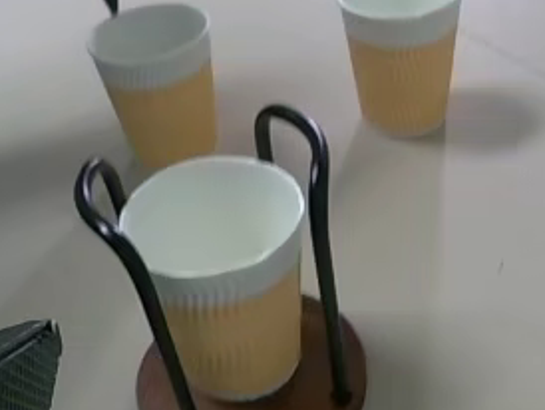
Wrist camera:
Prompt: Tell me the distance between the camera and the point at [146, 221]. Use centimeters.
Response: 30 centimeters

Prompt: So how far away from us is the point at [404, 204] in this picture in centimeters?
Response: 43 centimeters

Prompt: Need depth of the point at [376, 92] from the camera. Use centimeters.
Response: 47 centimeters

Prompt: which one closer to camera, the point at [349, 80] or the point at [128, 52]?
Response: the point at [128, 52]

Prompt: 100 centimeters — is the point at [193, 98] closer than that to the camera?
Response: yes

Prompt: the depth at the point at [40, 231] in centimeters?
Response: 46 centimeters

